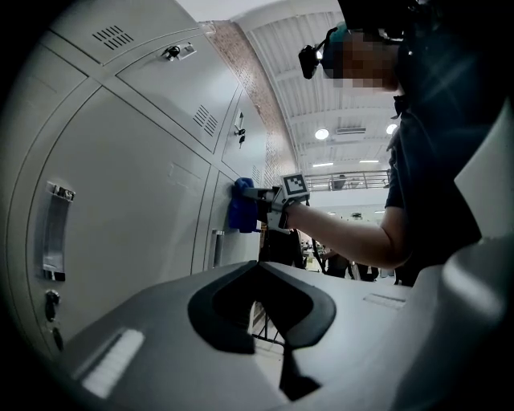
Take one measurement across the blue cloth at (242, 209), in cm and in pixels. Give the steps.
Physical size ≈ 16.0 cm
Edge pixels: (241, 177), (243, 232)
Size in the image = √((243 - 241)² + (232 - 177)²) = 55 px
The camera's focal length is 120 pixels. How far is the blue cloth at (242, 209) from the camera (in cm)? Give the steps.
Depth = focal length · physical size / size in the image = 120 · 16.0 / 55 = 34.9 cm
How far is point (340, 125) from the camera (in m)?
3.71
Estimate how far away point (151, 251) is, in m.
0.14
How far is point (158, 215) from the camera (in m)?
0.16
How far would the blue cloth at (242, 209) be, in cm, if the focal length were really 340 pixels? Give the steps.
Depth = focal length · physical size / size in the image = 340 · 16.0 / 55 = 98.9 cm
